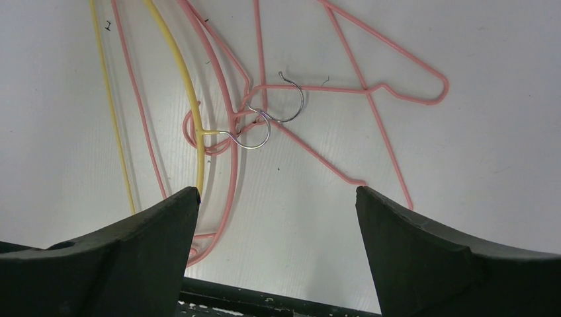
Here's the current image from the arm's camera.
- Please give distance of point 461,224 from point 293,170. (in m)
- Approximately 0.231 meters.
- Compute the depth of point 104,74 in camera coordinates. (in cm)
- Its depth is about 34.5 centimeters.
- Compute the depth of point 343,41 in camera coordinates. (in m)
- It's about 0.319 meters away.
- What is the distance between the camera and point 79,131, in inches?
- The camera is 14.5 inches from point 79,131.
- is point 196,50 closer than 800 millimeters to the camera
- Yes
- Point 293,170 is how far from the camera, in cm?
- Point 293,170 sits about 36.4 centimeters away.
